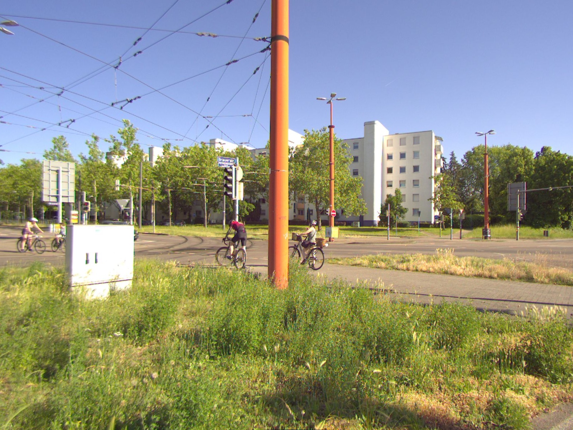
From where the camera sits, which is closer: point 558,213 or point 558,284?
point 558,284

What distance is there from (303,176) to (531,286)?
43.8m

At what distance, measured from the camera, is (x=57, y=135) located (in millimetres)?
56993

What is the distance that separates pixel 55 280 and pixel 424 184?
70256mm

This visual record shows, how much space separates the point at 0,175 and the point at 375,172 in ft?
239

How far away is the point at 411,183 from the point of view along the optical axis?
70.3 meters

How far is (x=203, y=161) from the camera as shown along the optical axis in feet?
178

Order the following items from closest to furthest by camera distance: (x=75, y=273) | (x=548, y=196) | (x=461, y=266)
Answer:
(x=75, y=273) → (x=461, y=266) → (x=548, y=196)

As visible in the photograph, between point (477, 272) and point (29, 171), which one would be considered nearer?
point (477, 272)

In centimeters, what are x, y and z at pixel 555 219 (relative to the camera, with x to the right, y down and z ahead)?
(4598, 66, 5859)

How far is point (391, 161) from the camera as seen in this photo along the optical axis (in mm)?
72269

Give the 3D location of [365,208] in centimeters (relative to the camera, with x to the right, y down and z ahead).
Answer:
(1599, -120, 7056)

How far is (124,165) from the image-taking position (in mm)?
45700

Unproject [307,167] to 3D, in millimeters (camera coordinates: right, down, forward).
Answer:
(3215, -6816, 52333)

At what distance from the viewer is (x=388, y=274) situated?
392 inches

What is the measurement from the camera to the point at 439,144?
72559 mm

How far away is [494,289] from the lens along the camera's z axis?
309 inches

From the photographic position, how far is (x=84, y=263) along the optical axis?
22.1 ft

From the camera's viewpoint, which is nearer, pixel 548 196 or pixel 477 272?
pixel 477 272

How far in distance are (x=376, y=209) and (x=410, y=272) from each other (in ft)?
173

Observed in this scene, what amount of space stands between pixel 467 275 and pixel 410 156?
65.2 m

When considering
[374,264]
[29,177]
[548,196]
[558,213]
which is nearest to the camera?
[374,264]

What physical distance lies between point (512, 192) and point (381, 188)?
33022mm
